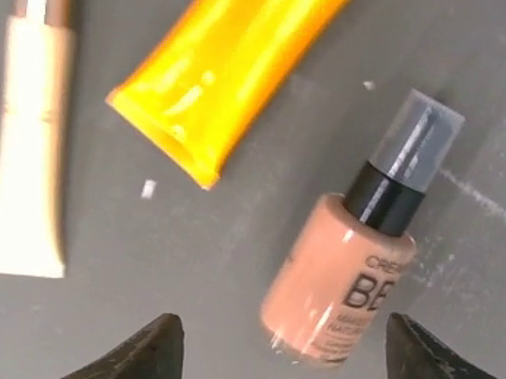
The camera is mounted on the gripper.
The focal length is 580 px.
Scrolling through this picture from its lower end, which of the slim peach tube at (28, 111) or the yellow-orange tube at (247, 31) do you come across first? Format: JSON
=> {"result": "the slim peach tube"}
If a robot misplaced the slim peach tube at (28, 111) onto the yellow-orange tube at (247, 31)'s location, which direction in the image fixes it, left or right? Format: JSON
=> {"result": "left"}
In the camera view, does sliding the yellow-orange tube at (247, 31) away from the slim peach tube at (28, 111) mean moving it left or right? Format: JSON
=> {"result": "right"}
